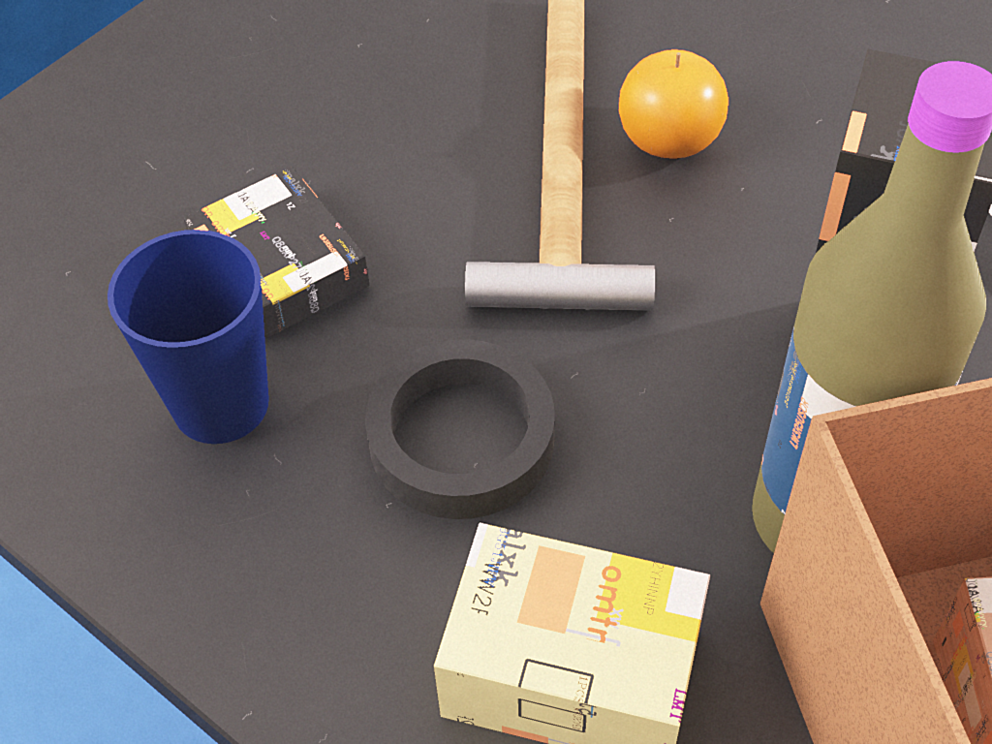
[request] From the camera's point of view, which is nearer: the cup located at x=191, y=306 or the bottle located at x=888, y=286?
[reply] the bottle
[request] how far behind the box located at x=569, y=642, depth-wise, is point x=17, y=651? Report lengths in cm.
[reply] approximately 99.3cm
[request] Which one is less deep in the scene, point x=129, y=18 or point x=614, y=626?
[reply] point x=614, y=626
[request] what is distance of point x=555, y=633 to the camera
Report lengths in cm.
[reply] approximately 65.5cm
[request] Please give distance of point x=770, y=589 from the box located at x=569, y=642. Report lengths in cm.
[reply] approximately 11.6cm
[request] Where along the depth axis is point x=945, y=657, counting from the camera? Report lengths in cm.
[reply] approximately 69.1cm
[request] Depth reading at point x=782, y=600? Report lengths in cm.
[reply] approximately 68.7cm
